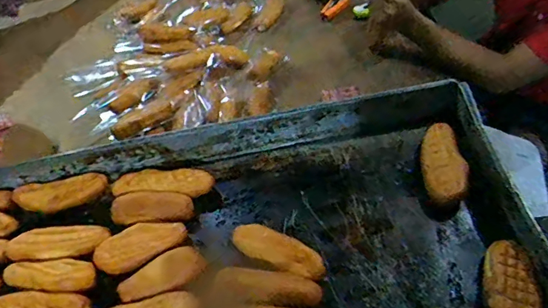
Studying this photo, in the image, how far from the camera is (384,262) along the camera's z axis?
571 millimetres

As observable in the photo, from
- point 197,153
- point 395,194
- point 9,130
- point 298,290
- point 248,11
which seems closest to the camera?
point 298,290

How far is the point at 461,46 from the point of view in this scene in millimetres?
1034

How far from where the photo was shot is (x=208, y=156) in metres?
0.688

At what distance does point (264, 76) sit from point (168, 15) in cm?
38.8

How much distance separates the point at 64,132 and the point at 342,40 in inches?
27.94

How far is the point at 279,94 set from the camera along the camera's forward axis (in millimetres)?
1028

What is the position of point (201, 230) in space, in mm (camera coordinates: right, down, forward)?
(-103, 108, 656)

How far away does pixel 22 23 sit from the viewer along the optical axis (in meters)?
1.248

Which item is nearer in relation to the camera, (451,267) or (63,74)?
(451,267)

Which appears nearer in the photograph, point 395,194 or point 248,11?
point 395,194

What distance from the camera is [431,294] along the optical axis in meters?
0.538

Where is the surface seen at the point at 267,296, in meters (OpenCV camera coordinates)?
(-0.007, 0.165, 0.536)

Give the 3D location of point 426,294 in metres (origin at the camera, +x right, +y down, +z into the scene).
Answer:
(0.178, 0.164, 0.539)

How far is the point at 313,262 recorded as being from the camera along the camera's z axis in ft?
1.834

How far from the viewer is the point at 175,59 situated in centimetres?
104.9

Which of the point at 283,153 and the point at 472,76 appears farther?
the point at 472,76

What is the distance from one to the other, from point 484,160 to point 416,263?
159 millimetres

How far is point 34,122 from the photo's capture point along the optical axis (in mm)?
1029

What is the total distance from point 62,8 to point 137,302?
1063 millimetres

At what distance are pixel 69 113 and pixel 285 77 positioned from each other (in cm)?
48.9

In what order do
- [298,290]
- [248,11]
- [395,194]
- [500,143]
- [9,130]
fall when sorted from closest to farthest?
[298,290] → [395,194] → [500,143] → [9,130] → [248,11]

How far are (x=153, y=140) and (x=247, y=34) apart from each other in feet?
1.954
